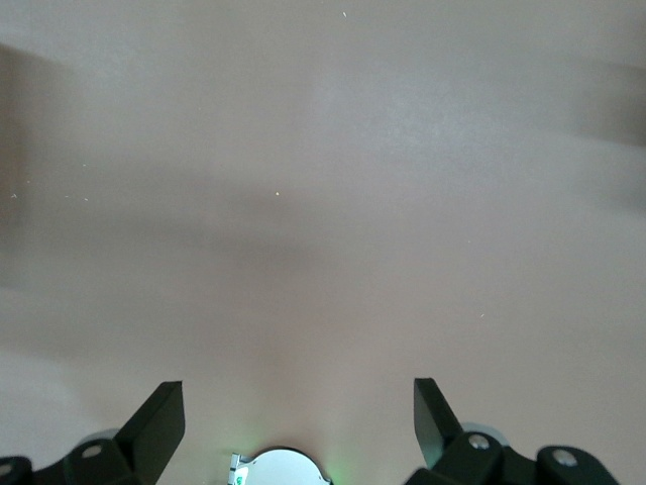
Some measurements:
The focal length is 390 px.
Q1. What's the straight distance from the spot at <144, 268> over to the spot at <260, 288>?
[A] 409 millimetres
[B] 199 millimetres
[C] 840 millimetres
[D] 97 millimetres
A1. B

Q2. How much distance separates the camera from the spot at <208, 213>?
[A] 628 millimetres
[B] 300 millimetres
[C] 143 millimetres
A2. A

Q3. Say the depth of the spot at <549, 59>.
[A] 550 millimetres
[B] 835 millimetres
A3. A

Q4. Any idea how far the spot at <328, 89> is from the spot at <208, 213>?
[A] 160 millimetres
[B] 269 millimetres
A4. B

Q5. So how far is the spot at <400, 434> from the spot at <10, 241>?
[A] 759 millimetres
[B] 87 millimetres
[C] 369 millimetres
[D] 179 millimetres
A5. A

Q6. Estimate depth: the spot at <260, 288>.
[A] 354 millimetres
[B] 192 millimetres
[C] 653 millimetres
A6. C

Q7. Depth to the spot at <328, 89>, please.
[A] 393 millimetres
[B] 575 millimetres
A7. B

